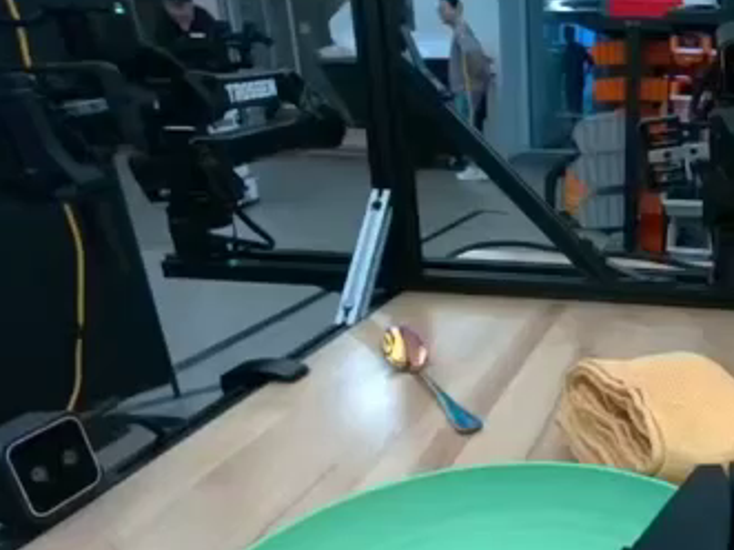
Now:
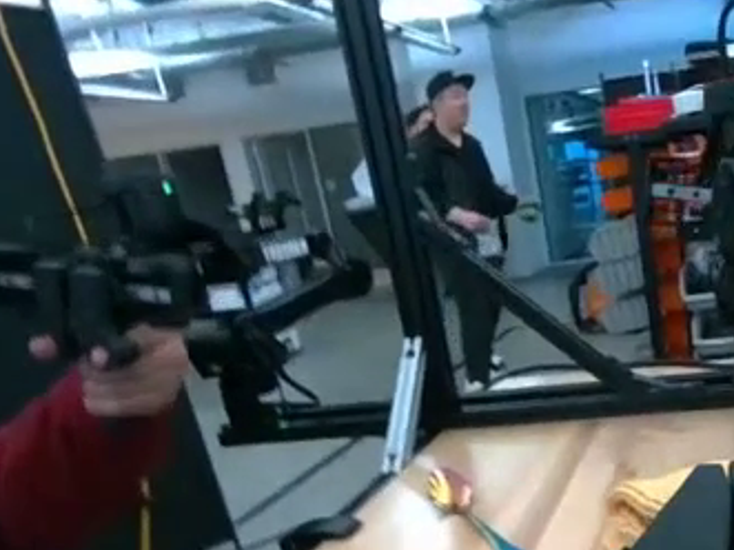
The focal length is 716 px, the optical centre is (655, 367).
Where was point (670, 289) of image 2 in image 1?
[650, 193]
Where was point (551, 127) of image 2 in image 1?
[548, 4]
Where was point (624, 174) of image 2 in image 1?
[620, 63]
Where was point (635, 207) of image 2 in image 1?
[626, 100]
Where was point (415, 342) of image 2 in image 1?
[383, 195]
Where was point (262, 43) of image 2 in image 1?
out of view
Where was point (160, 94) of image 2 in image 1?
out of view
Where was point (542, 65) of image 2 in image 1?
out of view
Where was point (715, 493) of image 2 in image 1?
on the gripper
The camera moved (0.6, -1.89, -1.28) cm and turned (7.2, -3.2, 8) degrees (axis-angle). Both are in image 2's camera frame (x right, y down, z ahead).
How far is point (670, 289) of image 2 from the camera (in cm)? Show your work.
Same point in image 1: (650, 193)
Lens distortion: small
Without the rotation = (650, 193) rotated by (-7.2, 3.2, -8) degrees = (672, 285)
Parallax in y = 285 - 289 = -4 px, too small to triangulate
Depth ≈ 263.1 cm
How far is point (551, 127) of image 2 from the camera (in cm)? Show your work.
Same point in image 1: (548, 4)
Lens distortion: small
Without the rotation = (548, 4) rotated by (-7.2, 3.2, -8) degrees = (553, 127)
Parallax in x = 553 - 551 = 2 px, too small to triangulate
Depth ≈ 493.6 cm
